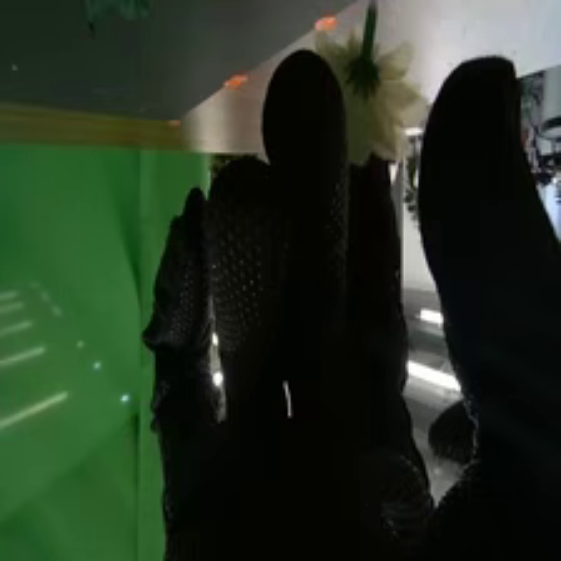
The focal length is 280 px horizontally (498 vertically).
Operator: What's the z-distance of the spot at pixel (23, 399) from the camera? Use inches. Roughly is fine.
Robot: Roughly 37 in.
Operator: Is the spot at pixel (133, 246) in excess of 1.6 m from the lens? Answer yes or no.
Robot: No.
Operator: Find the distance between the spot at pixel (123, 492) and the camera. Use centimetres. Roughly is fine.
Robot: Roughly 120 cm.
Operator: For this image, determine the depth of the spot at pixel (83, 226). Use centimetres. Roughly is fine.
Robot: Roughly 106 cm.
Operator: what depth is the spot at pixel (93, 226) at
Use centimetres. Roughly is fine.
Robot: Roughly 108 cm.
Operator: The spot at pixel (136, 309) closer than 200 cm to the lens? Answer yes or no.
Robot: Yes.
